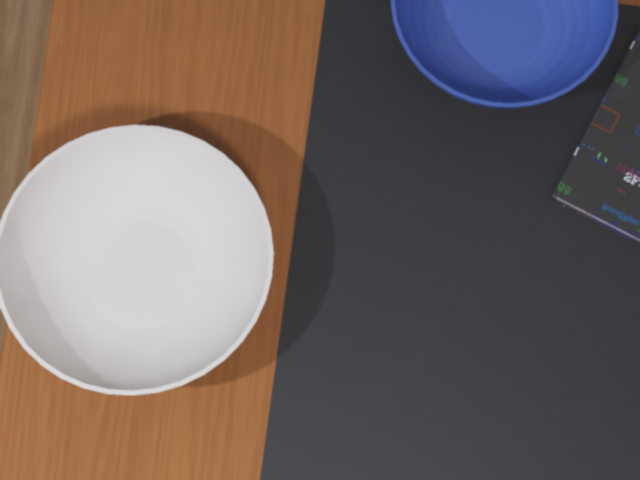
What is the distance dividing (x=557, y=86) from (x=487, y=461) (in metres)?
0.28

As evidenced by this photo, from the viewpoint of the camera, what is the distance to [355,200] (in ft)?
3.42

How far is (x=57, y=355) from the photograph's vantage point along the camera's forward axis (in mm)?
977

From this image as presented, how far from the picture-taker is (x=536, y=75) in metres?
1.06

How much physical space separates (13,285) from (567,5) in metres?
0.46

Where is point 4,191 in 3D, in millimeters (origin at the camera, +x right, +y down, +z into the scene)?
(-417, -64, 1872)

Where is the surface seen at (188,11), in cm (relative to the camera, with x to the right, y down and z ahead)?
(-10.1, -17.5, 108.5)

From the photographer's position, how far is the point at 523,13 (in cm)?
108.1

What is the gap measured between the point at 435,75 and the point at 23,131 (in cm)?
97.8

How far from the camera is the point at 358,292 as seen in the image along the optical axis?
3.362 feet

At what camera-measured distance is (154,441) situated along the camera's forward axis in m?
0.99

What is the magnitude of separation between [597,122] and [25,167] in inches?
40.25

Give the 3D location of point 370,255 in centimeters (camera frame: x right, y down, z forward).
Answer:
(3.7, 1.1, 103.2)

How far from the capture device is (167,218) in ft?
3.40

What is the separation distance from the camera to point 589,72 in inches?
40.33

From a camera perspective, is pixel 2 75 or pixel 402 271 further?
pixel 2 75

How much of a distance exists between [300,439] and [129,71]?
307 millimetres

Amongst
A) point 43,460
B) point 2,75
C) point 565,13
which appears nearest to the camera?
point 43,460

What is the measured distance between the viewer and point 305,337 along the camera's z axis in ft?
3.33

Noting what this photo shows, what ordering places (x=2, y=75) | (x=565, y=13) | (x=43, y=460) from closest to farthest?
(x=43, y=460)
(x=565, y=13)
(x=2, y=75)

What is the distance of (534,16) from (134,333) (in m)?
0.39

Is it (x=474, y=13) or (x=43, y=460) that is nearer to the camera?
(x=43, y=460)
